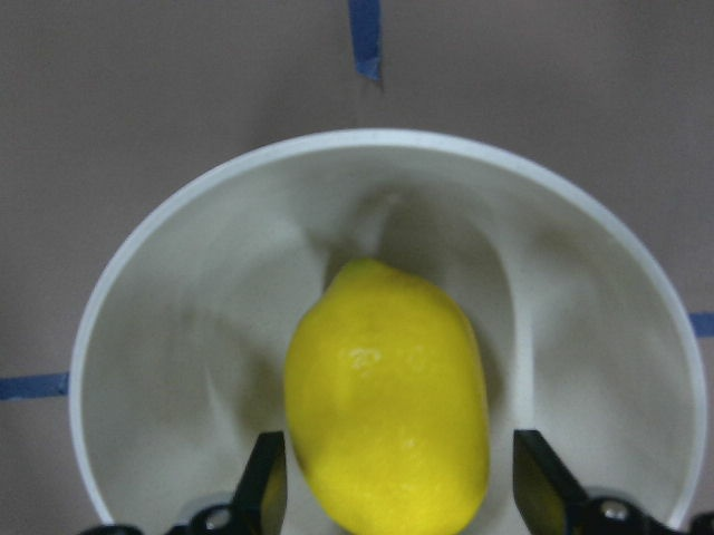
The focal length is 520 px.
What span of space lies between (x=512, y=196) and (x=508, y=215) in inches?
1.14

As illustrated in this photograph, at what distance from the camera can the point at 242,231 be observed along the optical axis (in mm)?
147

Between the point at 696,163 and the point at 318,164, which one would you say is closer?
the point at 318,164

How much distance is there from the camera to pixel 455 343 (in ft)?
0.465

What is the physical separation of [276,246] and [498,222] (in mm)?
74

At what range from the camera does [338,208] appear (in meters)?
0.176

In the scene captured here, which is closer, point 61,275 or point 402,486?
point 402,486

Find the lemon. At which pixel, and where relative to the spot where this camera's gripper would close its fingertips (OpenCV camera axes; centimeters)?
[385, 401], offset (-0.5, -2.3, -2.5)

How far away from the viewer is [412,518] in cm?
14.1

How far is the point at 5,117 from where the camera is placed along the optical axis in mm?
182

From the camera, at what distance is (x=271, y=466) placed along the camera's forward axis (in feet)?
0.435

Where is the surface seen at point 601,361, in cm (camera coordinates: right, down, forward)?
(7.2, 2.8, 15.5)

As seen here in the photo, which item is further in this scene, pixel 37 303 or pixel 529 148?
pixel 37 303

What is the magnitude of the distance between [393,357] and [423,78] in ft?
0.302

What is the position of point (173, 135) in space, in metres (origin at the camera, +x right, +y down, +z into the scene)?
(-0.064, -0.046, 0.179)

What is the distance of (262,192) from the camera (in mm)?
129

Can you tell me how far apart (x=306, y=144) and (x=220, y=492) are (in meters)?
0.116

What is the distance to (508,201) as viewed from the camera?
0.481ft
